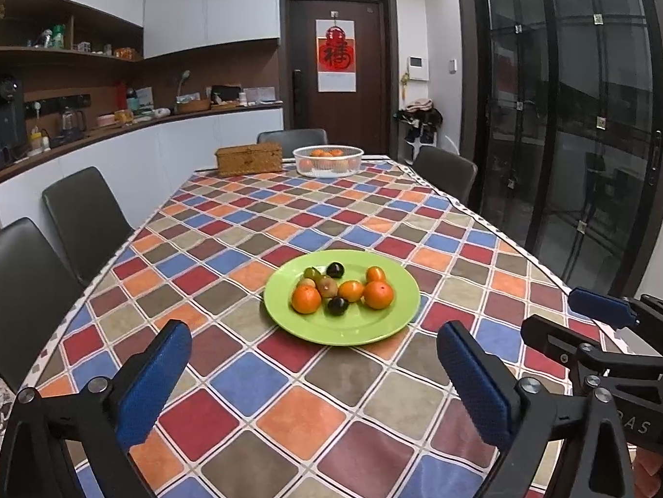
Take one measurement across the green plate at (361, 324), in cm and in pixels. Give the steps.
Physical span ≈ 21.8 cm
Edge pixels: (263, 297), (419, 297)
Span in the image = 419 - 263 = 156 px
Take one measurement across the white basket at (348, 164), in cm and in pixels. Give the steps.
Physical span ≈ 23.3 cm
Edge pixels: (296, 162), (361, 160)
Span in the image = sqrt((361 - 296)^2 + (162 - 160)^2) = 65 px
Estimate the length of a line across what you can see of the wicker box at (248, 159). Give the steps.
Physical span ≈ 25.2 cm
Edge pixels: (217, 162), (282, 156)
Span in the image = sqrt((282 - 217)^2 + (162 - 156)^2) = 65 px
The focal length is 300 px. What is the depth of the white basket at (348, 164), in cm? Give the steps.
Depth = focal length * physical span / span in the image = 300 * 23.3 / 65 = 107.5 cm
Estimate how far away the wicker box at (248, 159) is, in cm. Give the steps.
Depth = focal length * physical span / span in the image = 300 * 25.2 / 65 = 116.3 cm
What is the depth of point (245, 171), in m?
1.11
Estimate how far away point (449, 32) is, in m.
1.71
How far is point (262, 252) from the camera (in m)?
0.57
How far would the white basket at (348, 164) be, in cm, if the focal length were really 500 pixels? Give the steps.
Depth = focal length * physical span / span in the image = 500 * 23.3 / 65 = 179.2 cm
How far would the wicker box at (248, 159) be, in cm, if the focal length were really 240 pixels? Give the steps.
Depth = focal length * physical span / span in the image = 240 * 25.2 / 65 = 93.0 cm
